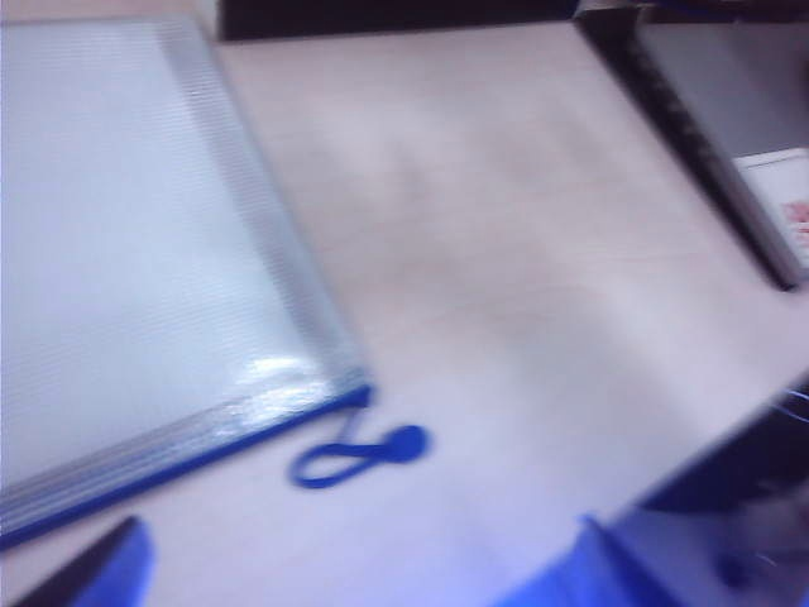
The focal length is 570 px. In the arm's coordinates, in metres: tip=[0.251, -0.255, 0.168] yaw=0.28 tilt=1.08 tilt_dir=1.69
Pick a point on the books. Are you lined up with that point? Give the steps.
Books: at (746, 141)
Where the gripper would land if lowered straight down: (276, 600)
Gap right in the picture ~ 0.297 m
Gap up in the picture ~ 0.313 m
Picture right, in the arm's axes = (cos(yaw), sin(yaw)) = (cos(0.28), sin(0.28)) = (0.961, 0.276)
Picture up, in the arm's axes = (-sin(yaw), cos(yaw)) = (-0.276, 0.961)
Move = gap right * picture right + gap up * picture up = 0.297 * (0.961, 0.276) + 0.313 * (-0.276, 0.961) = (0.199, 0.383) m
New position = tip + move = (0.251, -0.255) + (0.199, 0.383) = (0.450, 0.128) m
Length of the move = sqrt(0.199**2 + 0.383**2) = 0.432 m
Lined up (within 0.02 m)? 0.432 >= 0.02, so no
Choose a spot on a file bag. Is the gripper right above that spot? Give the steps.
File bag: at (128, 252)
Where the gripper would land if lowered straight down: (276, 600)
Gap right in the picture ~ -0.084 m
Gap up in the picture ~ 0.132 m
Picture right, in the arm's axes = (cos(yaw), sin(yaw)) = (cos(0.28), sin(0.28)) = (0.961, 0.276)
Picture up, in the arm's axes = (-sin(yaw), cos(yaw)) = (-0.276, 0.961)
Move = gap right * picture right + gap up * picture up = -0.084 * (0.961, 0.276) + 0.132 * (-0.276, 0.961) = (-0.117, 0.104) m
New position = tip + move = (0.251, -0.255) + (-0.117, 0.104) = (0.134, -0.151) m
Length of the move = sqrt((-0.117)**2 + 0.104**2) = 0.157 m
Lined up (within 0.02 m)? 0.157 >= 0.02, so no
